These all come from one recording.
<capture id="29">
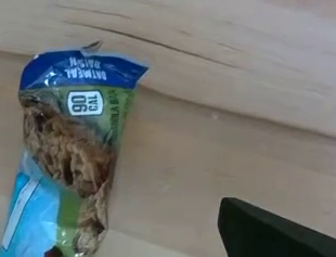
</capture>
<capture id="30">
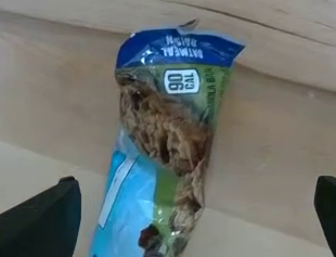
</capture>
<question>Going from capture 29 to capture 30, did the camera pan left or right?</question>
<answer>left</answer>
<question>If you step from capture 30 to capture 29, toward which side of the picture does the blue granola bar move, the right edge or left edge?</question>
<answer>left edge</answer>
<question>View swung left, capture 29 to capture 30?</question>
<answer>yes</answer>
